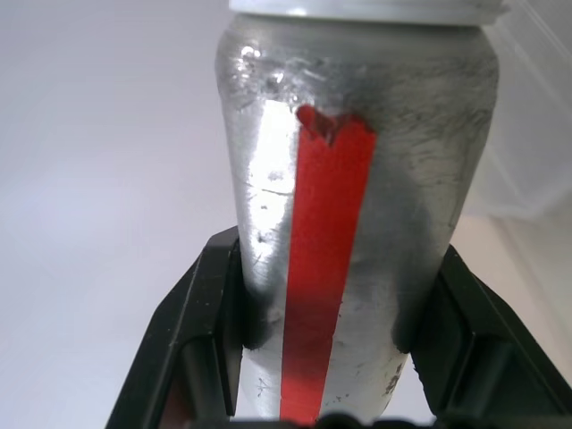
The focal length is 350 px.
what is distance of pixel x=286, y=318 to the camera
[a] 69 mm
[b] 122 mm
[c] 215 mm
a

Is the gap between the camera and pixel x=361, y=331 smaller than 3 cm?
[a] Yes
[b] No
b

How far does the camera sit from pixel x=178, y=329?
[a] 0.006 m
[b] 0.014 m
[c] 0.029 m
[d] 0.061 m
d

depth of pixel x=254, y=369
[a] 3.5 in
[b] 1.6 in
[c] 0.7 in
a

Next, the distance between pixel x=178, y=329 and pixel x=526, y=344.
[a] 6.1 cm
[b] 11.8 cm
a

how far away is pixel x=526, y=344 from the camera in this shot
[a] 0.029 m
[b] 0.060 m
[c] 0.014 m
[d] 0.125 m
b

